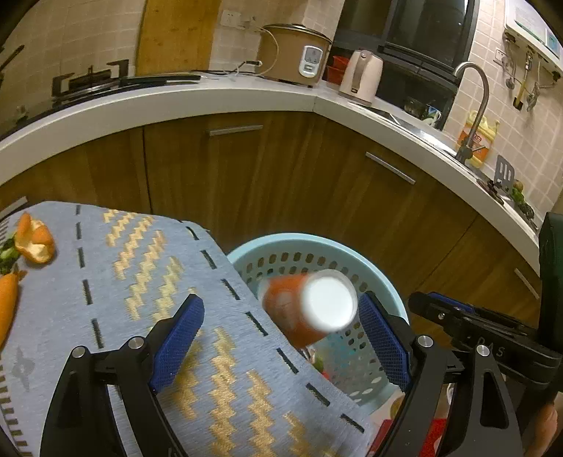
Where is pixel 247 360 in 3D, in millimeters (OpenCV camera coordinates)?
(-24, 93, 139)

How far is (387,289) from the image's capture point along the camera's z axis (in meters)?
0.30

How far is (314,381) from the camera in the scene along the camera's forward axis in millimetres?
148

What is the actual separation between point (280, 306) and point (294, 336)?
0.03 metres

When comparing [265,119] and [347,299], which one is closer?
[347,299]

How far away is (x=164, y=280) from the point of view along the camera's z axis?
0.540 ft

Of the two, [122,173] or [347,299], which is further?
[122,173]

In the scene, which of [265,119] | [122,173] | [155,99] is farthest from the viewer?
[265,119]

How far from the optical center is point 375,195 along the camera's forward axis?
0.55 m

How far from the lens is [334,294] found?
17.7 centimetres

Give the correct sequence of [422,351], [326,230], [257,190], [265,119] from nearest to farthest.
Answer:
[422,351]
[265,119]
[257,190]
[326,230]

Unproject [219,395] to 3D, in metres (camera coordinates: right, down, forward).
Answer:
(-0.040, 0.107, 0.111)

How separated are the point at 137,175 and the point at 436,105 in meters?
1.16

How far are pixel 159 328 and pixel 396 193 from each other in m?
0.56

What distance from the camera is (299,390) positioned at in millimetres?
136

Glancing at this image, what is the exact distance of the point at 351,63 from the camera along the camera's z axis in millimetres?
711

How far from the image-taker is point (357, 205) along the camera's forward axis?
1.981 ft

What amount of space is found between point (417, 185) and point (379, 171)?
0.10m

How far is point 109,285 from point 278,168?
1.864ft

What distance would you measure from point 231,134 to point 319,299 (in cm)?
40.3

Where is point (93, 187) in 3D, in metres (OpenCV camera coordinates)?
(-0.311, -0.072, 0.273)

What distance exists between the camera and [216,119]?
1.283 feet
